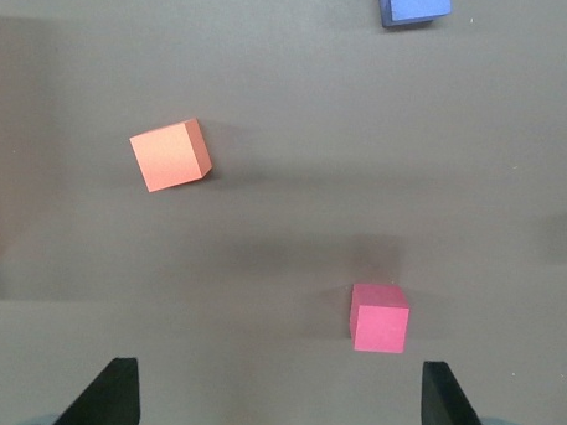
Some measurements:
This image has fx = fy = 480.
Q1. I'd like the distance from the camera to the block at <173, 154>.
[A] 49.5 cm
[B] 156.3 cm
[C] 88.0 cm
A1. A

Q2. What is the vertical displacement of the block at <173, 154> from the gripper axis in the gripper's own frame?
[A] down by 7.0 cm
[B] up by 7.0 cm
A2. B

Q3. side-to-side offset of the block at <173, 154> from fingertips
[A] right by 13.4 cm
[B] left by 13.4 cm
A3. B

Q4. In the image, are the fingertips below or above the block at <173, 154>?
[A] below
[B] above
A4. A

